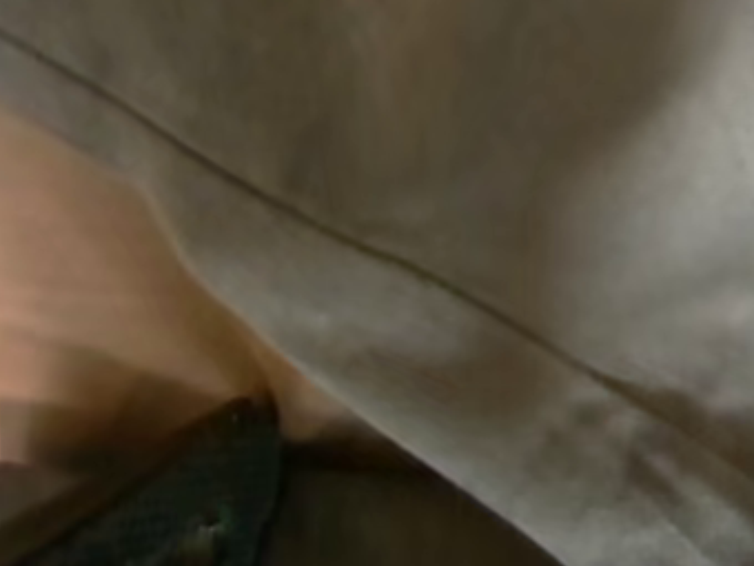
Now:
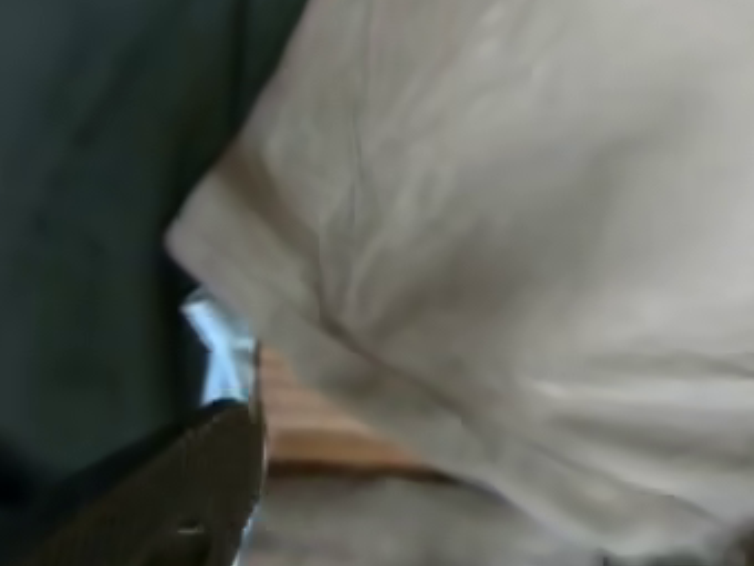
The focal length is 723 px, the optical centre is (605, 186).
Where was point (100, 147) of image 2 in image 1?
out of view
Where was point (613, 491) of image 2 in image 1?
out of view
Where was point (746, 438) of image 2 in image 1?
out of view
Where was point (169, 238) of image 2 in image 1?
out of view
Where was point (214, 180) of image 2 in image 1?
out of view
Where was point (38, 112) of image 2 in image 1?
out of view
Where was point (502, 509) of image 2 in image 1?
out of view
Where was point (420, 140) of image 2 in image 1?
out of view
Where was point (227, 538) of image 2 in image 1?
on the gripper
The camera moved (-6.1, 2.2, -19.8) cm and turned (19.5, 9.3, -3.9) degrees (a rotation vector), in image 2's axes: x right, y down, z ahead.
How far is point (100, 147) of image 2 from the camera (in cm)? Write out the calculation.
In image 1: out of view, so can't triangulate
Depth by eye ≈ 22.6 cm
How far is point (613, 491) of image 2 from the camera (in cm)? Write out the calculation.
In image 1: out of view, so can't triangulate
Depth by eye ≈ 28.1 cm
